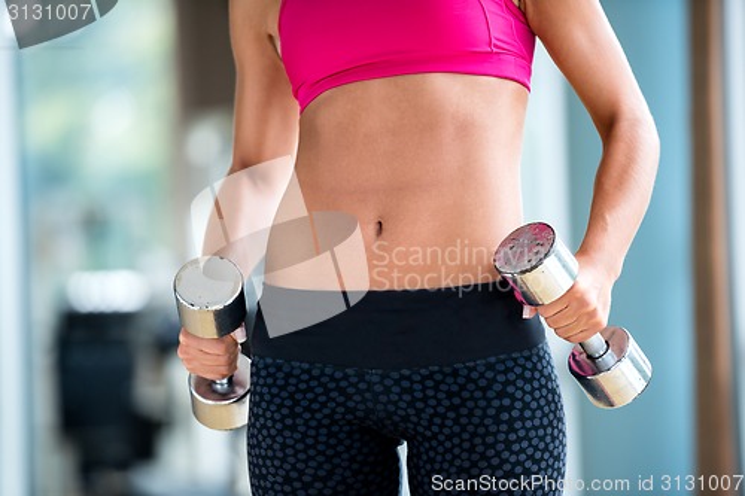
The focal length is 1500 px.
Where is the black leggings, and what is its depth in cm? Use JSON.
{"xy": [409, 401], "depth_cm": 160.6}
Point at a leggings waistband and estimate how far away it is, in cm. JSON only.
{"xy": [392, 325], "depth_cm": 161.8}
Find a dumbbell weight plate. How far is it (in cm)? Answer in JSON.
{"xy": [613, 371], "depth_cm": 164.3}
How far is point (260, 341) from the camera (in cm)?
171.2
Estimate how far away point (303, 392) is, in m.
1.65
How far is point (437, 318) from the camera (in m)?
1.61
